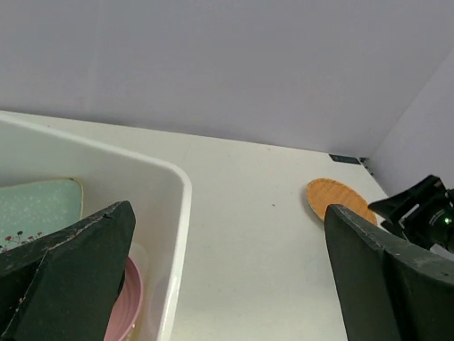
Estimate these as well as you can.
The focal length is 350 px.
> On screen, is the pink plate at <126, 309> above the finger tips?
no
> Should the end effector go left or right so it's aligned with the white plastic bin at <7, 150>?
left
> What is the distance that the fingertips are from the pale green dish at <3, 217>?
37.6 cm
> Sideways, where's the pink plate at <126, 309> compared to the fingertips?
left: 12.1 cm
